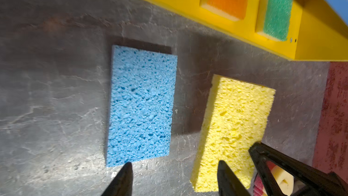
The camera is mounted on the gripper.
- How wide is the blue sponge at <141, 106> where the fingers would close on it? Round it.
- My estimate is 8 cm.
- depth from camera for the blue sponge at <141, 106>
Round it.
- It's roughly 18 cm from the lens.
